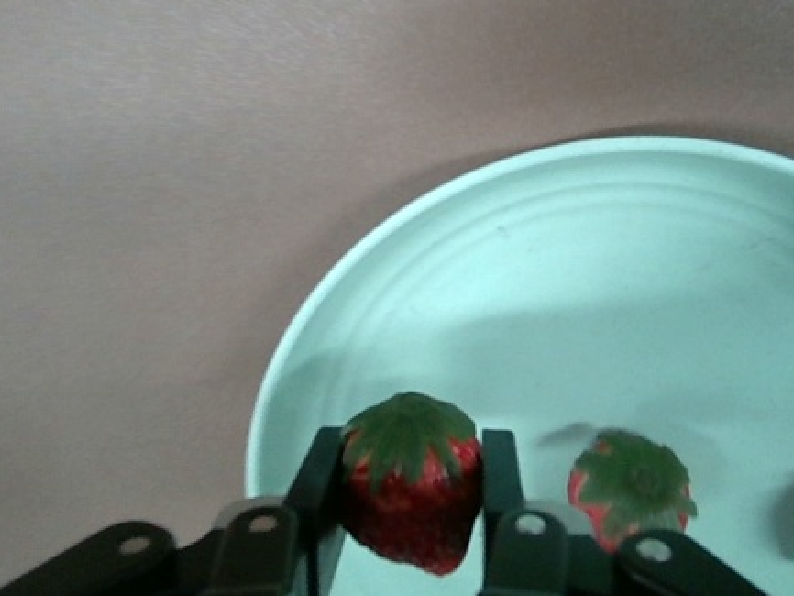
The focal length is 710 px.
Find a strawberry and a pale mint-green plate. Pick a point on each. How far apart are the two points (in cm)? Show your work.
Strawberry: at (409, 448), depth ≈ 13.8 cm
Pale mint-green plate: at (712, 298), depth ≈ 18.7 cm
Gap across the image ≈ 8.0 cm
Depth gap = 18.7 - 13.8 = 4.9 cm
Total distance = sqrt(gap across the image^2 + depth gap^2) = sqrt(8.0^2 + 4.9^2) = 9.4 cm
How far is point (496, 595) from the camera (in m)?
0.093
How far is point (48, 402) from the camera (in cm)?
21.6
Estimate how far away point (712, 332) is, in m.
0.189
